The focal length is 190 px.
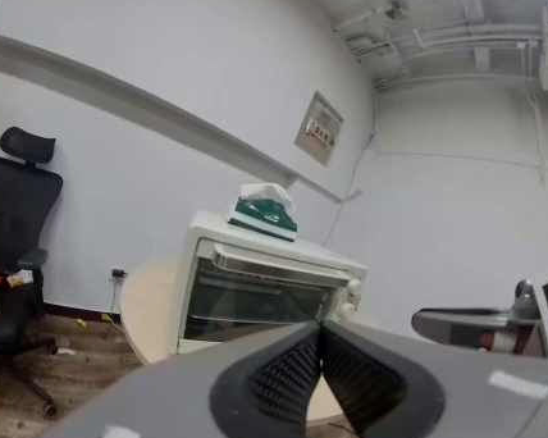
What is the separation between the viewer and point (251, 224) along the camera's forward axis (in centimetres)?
41.6

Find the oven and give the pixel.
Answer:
(265, 282)

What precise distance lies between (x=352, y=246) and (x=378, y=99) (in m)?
1.896

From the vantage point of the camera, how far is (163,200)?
3.907 feet

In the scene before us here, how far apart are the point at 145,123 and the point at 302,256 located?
4.102 ft

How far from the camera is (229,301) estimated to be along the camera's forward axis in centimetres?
37.4

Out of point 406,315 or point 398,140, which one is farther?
point 398,140

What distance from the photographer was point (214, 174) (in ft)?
4.400

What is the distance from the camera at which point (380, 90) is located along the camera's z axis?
195.4cm

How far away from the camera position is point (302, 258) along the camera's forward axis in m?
0.372

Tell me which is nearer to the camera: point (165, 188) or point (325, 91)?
point (165, 188)

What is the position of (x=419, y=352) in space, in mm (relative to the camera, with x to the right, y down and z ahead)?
(51, 49, 48)

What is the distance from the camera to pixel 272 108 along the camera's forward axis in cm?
132.6

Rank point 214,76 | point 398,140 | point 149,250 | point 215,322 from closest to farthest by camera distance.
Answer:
point 215,322 < point 214,76 < point 149,250 < point 398,140

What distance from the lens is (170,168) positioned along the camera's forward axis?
118.1 cm

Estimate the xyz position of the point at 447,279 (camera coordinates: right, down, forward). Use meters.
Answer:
(1.273, 0.452, 1.033)

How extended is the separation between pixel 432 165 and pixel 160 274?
2.057m

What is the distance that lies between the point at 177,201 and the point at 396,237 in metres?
1.725
